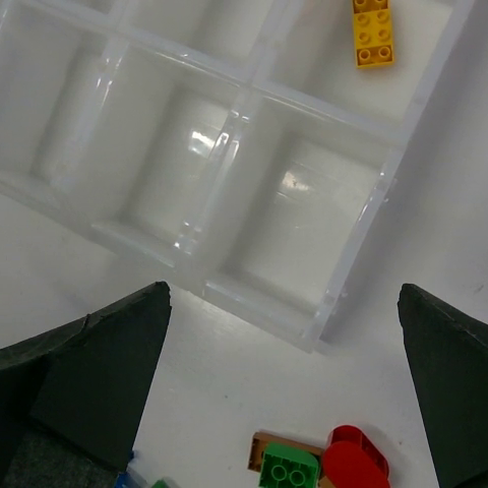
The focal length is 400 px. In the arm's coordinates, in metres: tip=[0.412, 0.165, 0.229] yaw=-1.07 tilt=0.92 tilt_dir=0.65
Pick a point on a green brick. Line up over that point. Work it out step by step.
Green brick: at (290, 467)
Going straight down, the gripper lands at: (328, 274)
Gap right in the picture ≈ -0.038 m
Gap up in the picture ≈ -0.167 m
Picture right, in the arm's axes = (cos(yaw), sin(yaw)) = (cos(-1.07), sin(-1.07)) = (0.480, -0.877)
Picture up, in the arm's axes = (-sin(yaw), cos(yaw)) = (0.877, 0.480)
Move = gap right × picture right + gap up × picture up = -0.038 × (0.480, -0.877) + (-0.167) × (0.877, 0.480) = (-0.165, -0.047) m
Target = tip + move = (0.412, 0.165) + (-0.165, -0.047) = (0.247, 0.118) m
Distance to move = √((-0.165)² + (-0.047)²) = 0.172 m
Already lined up (within 0.02 m)? 0.172 ≥ 0.02, so no
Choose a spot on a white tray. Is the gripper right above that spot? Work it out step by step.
White tray: at (185, 182)
Going straight down, the gripper lands at: (328, 274)
Gap right in the picture ≈ -0.148 m
Gap up in the picture ≈ 0.084 m
Picture right, in the arm's axes = (cos(yaw), sin(yaw)) = (cos(-1.07), sin(-1.07)) = (0.480, -0.877)
Picture up, in the arm's axes = (-sin(yaw), cos(yaw)) = (0.877, 0.480)
Move = gap right × picture right + gap up × picture up = -0.148 × (0.480, -0.877) + 0.084 × (0.877, 0.480) = (0.003, 0.170) m
Target = tip + move = (0.412, 0.165) + (0.003, 0.170) = (0.415, 0.335) m
Distance to move = √(0.003² + 0.170²) = 0.170 m
Lined up (within 0.02 m)? 0.170 ≥ 0.02, so no
